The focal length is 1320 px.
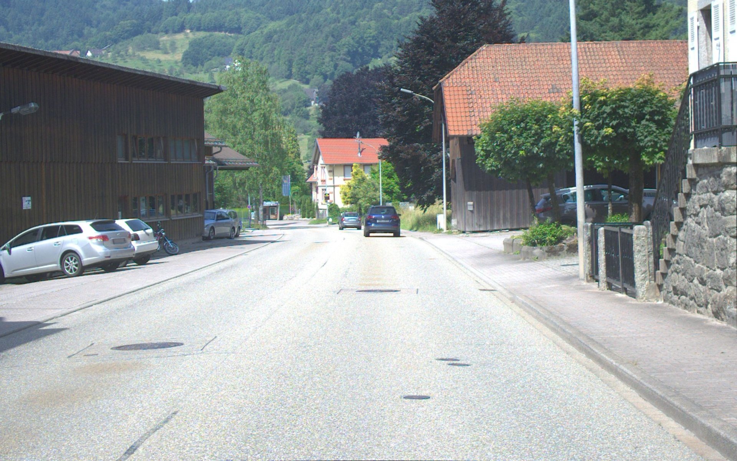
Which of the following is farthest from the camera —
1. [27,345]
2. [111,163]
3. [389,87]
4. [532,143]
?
[389,87]

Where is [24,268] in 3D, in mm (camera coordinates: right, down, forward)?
(-9330, 1151, 35968)

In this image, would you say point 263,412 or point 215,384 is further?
point 215,384

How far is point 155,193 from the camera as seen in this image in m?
53.6

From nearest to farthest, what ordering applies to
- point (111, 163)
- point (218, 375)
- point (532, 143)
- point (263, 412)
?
point (263, 412) → point (218, 375) → point (532, 143) → point (111, 163)

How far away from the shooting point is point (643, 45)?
211 feet

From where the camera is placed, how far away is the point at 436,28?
247 ft

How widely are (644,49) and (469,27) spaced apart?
1400 centimetres

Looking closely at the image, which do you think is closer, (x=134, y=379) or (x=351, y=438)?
(x=351, y=438)

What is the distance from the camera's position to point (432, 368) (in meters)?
12.5

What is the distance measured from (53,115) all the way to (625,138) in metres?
25.7

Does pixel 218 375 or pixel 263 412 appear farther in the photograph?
pixel 218 375

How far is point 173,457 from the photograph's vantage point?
8033mm

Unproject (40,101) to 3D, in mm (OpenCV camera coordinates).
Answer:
(-10680, -4037, 43170)

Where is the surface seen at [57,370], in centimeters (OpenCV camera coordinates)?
(-306, 142, 1301)

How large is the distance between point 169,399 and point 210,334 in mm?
5572

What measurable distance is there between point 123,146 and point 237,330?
34749mm

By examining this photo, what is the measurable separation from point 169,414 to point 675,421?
3690 millimetres

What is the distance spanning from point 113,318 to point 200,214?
3938 cm

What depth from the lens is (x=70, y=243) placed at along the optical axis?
116ft

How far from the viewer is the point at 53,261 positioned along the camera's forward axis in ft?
117

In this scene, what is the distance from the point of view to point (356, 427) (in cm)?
920

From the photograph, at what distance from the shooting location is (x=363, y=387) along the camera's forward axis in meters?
11.2
